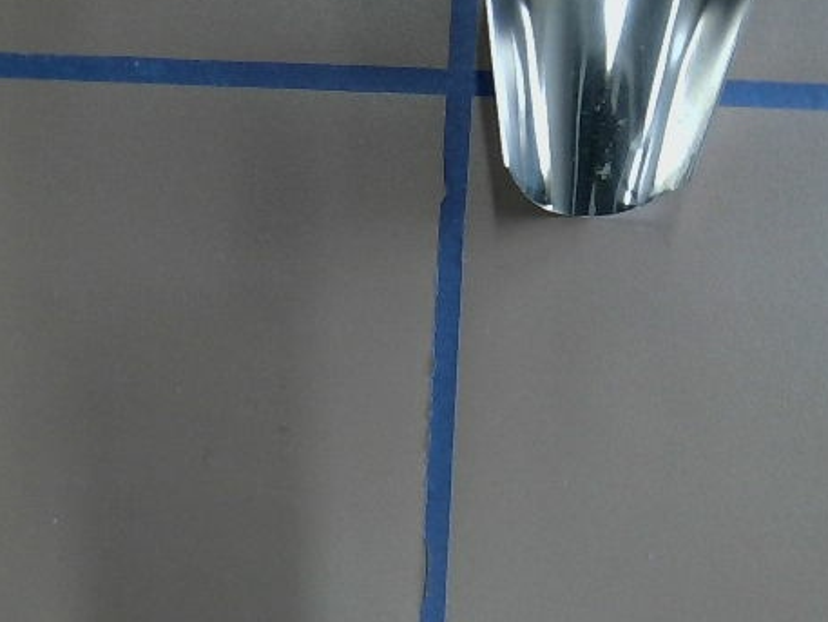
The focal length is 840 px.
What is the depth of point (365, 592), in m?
0.336
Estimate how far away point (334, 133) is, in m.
0.328
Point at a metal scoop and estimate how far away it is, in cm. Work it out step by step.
Location: (607, 93)
Edge pixels: (493, 72), (725, 72)
Size in the image = 725 - 493 = 232 px
Actual size ≈ 8.2 cm
Distance = focal length * actual size / size in the image = 840 * 8.2 / 232 = 29.7 cm
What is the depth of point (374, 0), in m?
0.325
